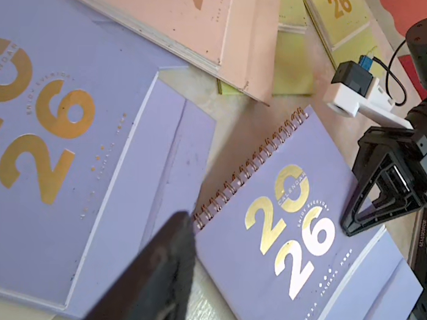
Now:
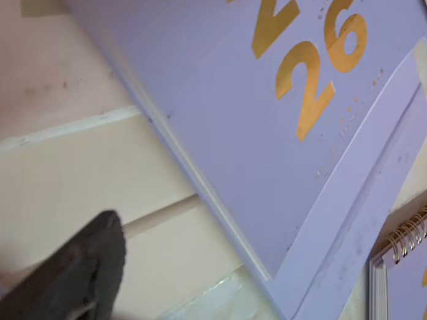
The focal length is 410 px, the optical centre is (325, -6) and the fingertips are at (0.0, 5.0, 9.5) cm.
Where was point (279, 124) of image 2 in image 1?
[18, 203]
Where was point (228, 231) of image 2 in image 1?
[14, 299]
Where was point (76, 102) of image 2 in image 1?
out of view
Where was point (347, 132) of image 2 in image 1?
[105, 173]
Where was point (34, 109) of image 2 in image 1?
out of view
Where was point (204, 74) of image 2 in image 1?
out of view
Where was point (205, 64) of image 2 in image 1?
out of view
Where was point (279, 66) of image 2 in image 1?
out of view
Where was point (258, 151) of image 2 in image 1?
[6, 230]
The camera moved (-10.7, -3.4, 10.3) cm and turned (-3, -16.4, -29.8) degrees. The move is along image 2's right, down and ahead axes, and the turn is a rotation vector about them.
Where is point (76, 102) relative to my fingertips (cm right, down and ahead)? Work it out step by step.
In image 1: out of view, so can't triangulate
Depth ≈ 12.7 cm
Right of the camera ≈ -7.7 cm
Down from the camera ≈ 3.1 cm
From the fingertips = (right, down, depth) - fingertips = (-7.7, 3.1, 12.7) - (0.0, 5.0, 9.5) = (-7.7, -1.9, 3.2) cm
If I closed now, would that point be between the fingertips? no
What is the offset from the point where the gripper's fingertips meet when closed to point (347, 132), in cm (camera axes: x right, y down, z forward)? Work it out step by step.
In image 1: (105, 173)
Lens distortion: small
Corrected for the turn = (105, 173) rotated by (3, 16.4, 29.8) degrees = (192, 42)
Parallax in x = 192 - 347 = -155 px
Pixels from centre = 192 - 325 = -133 px
Depth = (focal length * move right - pixels from centre * move ahead) / parallax = (410 * (-10.7) - (-133) * 10.3) / (-155) = (-4387 - (-1369.9)) / (-155) = -3017.1 / (-155) = 19.5 cm
Right of the camera ≈ 1.0 cm
Down from the camera ≈ 6.2 cm
From the fingertips = (right, down, depth) - fingertips = (1.0, 6.2, 19.5) - (0.0, 5.0, 9.5) = (1.0, 1.2, 10.0) cm
If I closed now, would that point be between the fingertips? no
